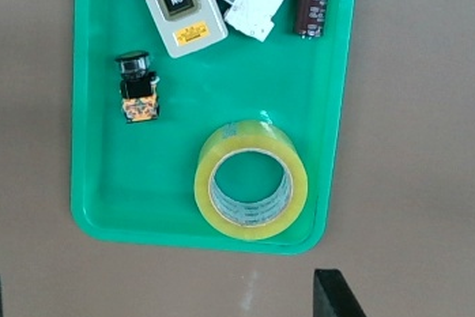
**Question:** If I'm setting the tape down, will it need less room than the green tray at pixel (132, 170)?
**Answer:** yes

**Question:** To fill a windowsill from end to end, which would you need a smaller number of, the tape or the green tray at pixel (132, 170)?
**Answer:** the green tray

